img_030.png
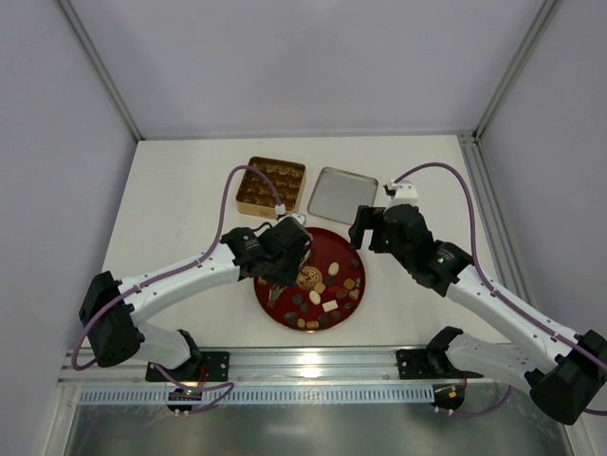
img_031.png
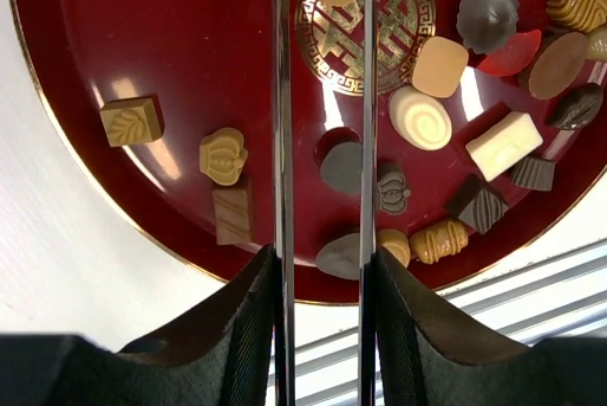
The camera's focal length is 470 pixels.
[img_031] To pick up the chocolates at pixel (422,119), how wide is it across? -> About 0.025 metres
